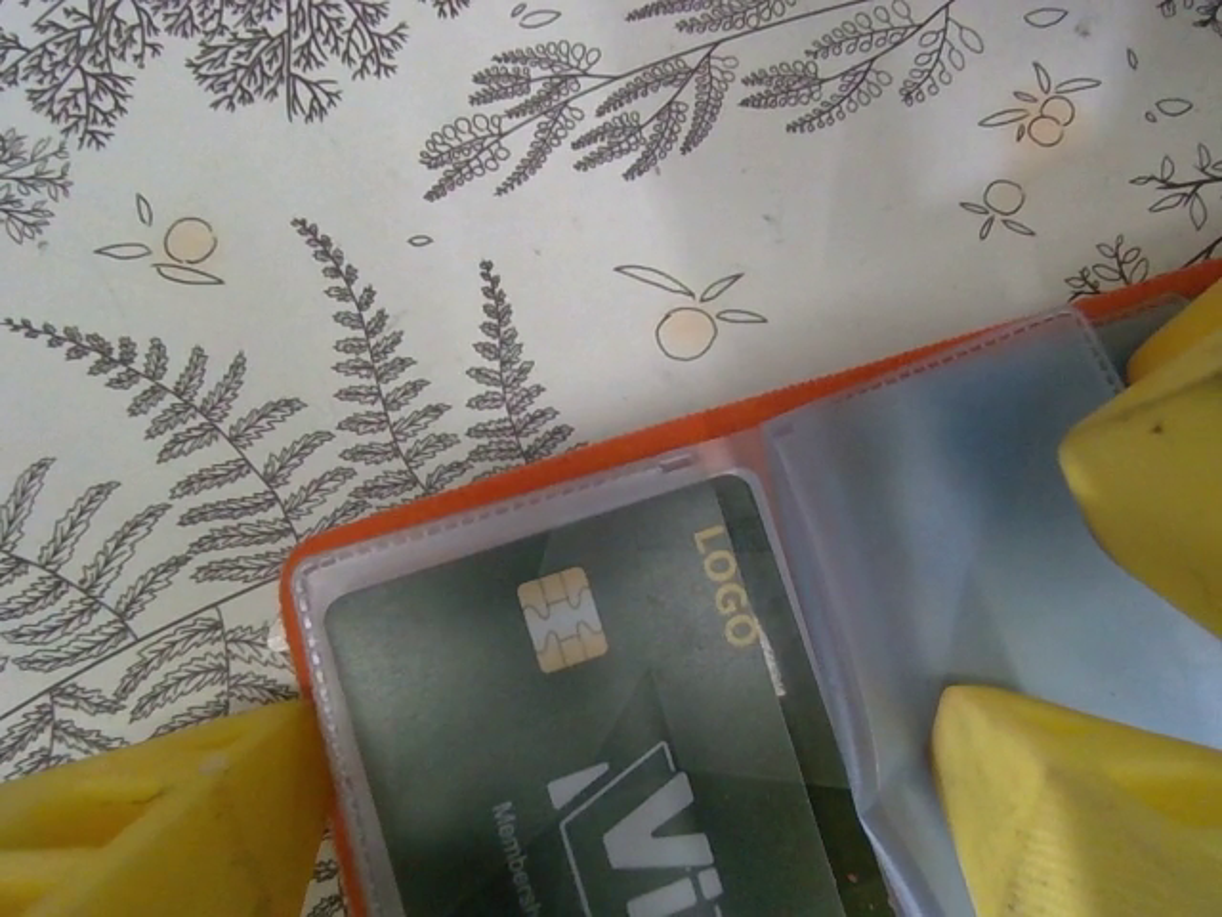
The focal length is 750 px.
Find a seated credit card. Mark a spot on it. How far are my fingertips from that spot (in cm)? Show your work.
Where the fingertips would meet: pixel (631, 732), depth ≈ 9.4 cm
Seated credit card: pixel (587, 715), depth ≈ 8.8 cm
Forward = object depth − fingertip depth = 8.8 − 9.4 = -0.6 cm
Right of the fingertips ≈ -0.5 cm
Down from the fingertips ≈ -0.4 cm
Total distance = √(forward² + right² + down²) = √((-0.6)² + (-0.5)² + (-0.4)²) = 0.9 cm
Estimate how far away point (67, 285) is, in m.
0.107
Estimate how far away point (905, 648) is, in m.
0.092
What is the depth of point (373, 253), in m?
0.108
